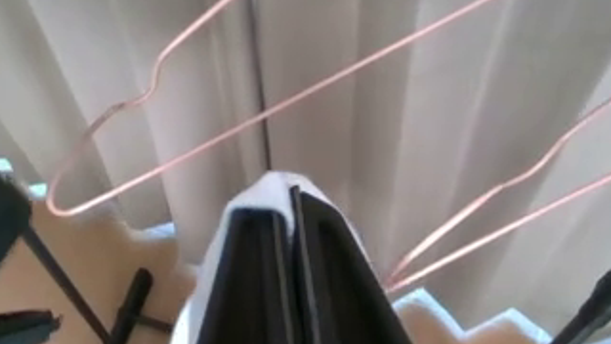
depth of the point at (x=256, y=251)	11.2 centimetres
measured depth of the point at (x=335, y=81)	87.9 centimetres
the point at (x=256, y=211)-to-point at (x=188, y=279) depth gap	135.6 centimetres
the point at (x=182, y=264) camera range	150.3 centimetres
